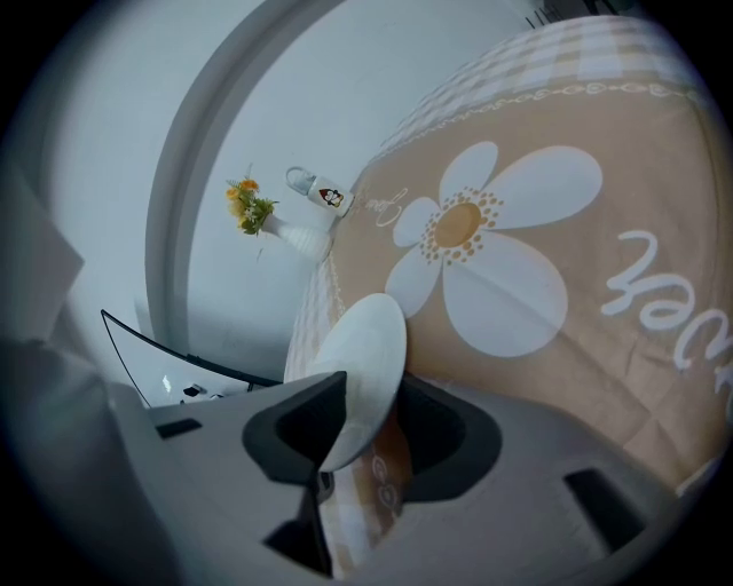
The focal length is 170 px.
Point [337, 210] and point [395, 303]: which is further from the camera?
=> Point [337, 210].
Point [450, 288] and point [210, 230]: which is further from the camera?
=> Point [210, 230].
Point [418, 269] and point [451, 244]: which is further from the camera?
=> Point [418, 269].
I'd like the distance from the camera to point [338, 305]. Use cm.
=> 26.8 centimetres.
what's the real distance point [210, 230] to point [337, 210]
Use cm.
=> 60.5 centimetres.
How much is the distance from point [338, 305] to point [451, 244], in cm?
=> 19.6 centimetres.
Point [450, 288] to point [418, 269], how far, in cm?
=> 3.8 centimetres.
